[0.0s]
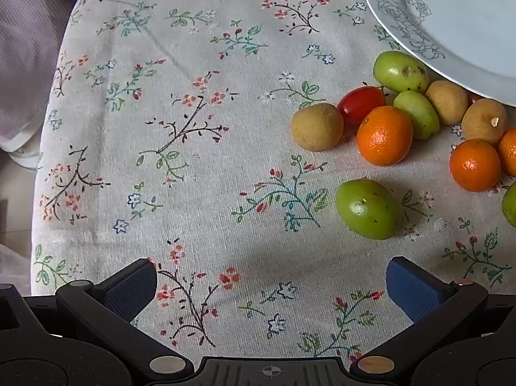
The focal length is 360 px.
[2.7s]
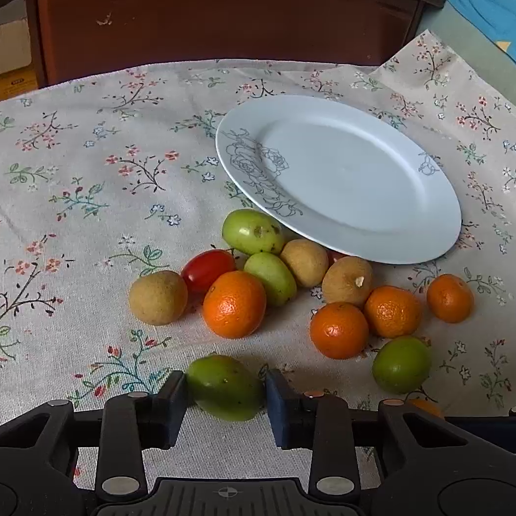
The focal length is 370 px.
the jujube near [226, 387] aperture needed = 36 millimetres
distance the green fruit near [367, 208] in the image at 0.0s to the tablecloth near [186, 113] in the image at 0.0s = 132 millimetres
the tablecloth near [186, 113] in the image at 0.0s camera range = 228 millimetres
